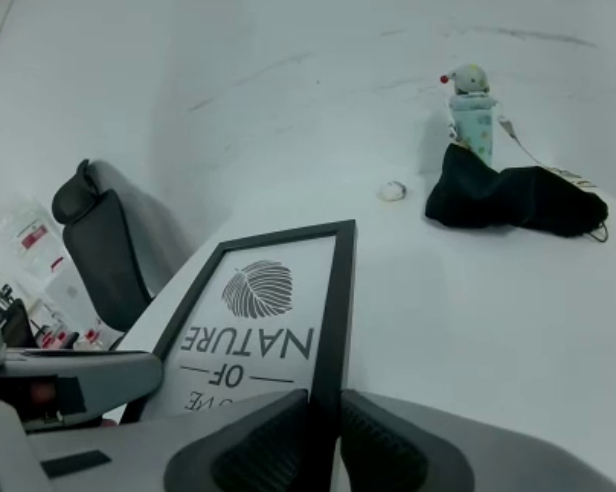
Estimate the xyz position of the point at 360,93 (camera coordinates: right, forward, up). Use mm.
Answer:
(111, 464, 340)

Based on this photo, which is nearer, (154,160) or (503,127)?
(503,127)

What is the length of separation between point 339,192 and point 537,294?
0.440 metres

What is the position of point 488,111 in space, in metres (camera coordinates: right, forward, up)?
(0.316, 0.322, 0.253)

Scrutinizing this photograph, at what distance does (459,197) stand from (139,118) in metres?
0.844

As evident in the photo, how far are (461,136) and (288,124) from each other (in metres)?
0.378

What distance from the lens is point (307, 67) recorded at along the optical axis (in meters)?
0.456

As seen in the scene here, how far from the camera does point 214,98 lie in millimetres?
528

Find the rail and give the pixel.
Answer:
[331, 325]

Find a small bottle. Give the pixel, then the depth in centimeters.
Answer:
(471, 111), 33.0 centimeters

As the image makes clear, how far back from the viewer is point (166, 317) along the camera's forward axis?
348 millimetres

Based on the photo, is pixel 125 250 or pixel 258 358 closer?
pixel 258 358

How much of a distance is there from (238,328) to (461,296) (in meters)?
0.212

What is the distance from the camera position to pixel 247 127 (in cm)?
55.7

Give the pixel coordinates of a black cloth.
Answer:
(513,203)

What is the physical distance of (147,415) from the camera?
118 mm

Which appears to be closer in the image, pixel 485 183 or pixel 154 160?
pixel 485 183

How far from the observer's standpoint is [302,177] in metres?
0.602

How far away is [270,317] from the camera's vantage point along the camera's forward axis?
0.478 ft

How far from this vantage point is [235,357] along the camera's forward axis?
0.134m
